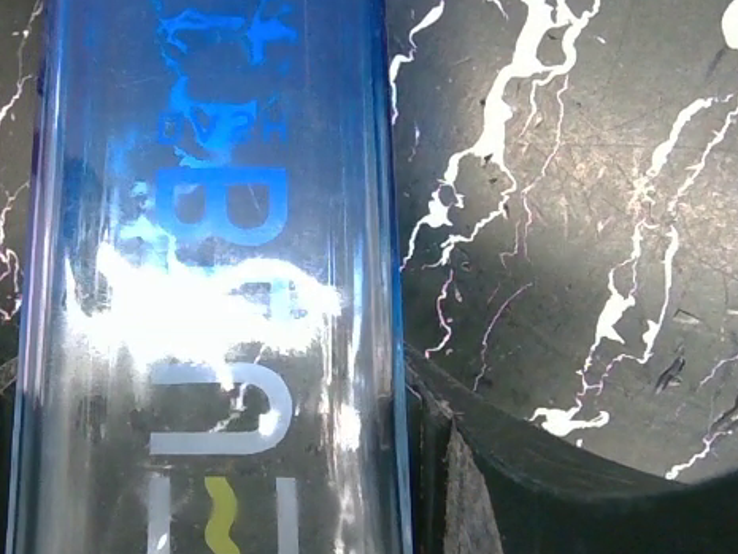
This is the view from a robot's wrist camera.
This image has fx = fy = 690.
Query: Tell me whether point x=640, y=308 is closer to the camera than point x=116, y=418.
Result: No.
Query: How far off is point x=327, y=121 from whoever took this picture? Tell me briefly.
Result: Maybe 11.1 cm.
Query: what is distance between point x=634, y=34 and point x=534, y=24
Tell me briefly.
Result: 3.0 cm or so.
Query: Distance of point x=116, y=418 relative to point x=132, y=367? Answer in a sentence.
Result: It's about 0.8 cm.
